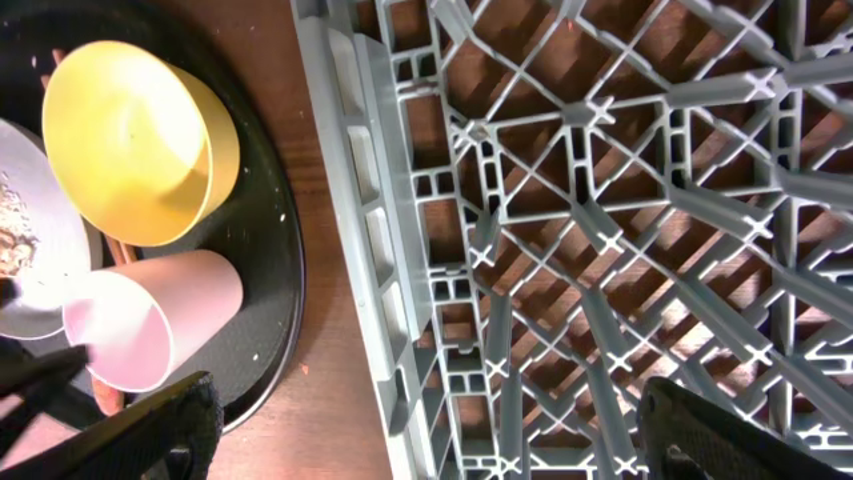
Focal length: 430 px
If the centre marker had to be moved to sit on the yellow bowl at (137, 126), should the marker go left or right? Answer: Left.
From the middle of the image, which direction, right or left, should a sideways sweep go so that it meets the yellow bowl at (137, 126) on its way to the border? Answer: Left.
Drag the pink cup horizontally toward the nearest side edge of the frame. Which of its sides is at the back, right or left? Answer: Right.
